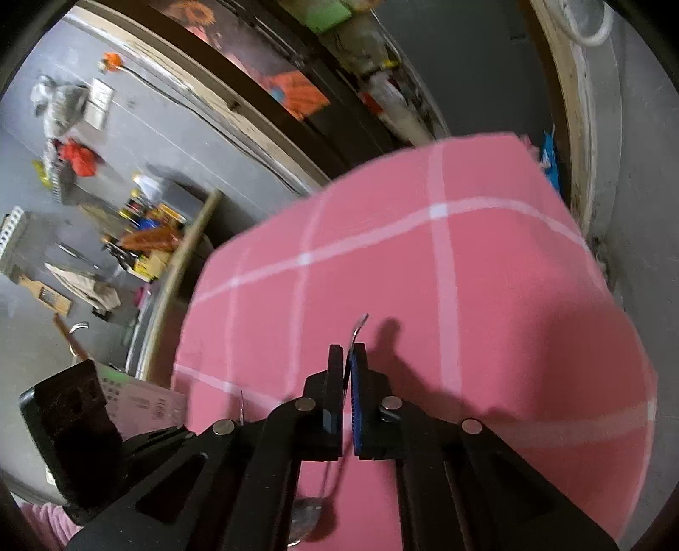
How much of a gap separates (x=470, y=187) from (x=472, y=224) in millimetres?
23

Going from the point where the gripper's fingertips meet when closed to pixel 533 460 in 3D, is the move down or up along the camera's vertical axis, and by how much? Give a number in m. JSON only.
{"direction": "down", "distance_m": 0.024}

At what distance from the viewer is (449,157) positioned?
132 mm

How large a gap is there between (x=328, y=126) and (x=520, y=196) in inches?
54.43

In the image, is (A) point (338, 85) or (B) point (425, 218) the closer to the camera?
(B) point (425, 218)

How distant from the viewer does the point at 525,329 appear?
7.7 cm

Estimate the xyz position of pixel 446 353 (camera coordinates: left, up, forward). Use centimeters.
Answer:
(-4.2, -2.7, 9.6)

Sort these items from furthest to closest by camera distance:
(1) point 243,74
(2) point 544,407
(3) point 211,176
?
(3) point 211,176, (1) point 243,74, (2) point 544,407

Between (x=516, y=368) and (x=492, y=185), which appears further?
(x=492, y=185)

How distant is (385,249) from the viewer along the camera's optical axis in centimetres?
13.5

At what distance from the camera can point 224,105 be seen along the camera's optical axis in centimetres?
43.8

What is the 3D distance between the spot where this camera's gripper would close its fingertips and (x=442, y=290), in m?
0.06

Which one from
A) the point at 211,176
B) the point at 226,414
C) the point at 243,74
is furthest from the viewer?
the point at 211,176

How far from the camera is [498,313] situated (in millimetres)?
86

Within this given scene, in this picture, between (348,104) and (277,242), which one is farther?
(348,104)

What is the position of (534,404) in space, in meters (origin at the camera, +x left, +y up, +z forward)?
(-0.067, -0.041, 0.065)

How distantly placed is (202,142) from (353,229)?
59.9 cm

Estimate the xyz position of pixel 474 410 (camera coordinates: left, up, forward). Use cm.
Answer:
(-4.9, -4.6, 7.9)

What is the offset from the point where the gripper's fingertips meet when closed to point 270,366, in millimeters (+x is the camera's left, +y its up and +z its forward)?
(49, -19, 41)

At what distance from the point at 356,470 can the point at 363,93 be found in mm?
1461

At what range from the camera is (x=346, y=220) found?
0.17 meters

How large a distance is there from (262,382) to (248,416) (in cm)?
3.4

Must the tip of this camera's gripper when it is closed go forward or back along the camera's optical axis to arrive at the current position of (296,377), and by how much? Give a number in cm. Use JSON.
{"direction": "forward", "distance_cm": 2.0}

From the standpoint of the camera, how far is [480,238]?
100 millimetres

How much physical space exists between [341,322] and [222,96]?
1.918ft

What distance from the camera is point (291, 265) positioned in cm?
18.8

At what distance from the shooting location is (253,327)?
19.8 centimetres
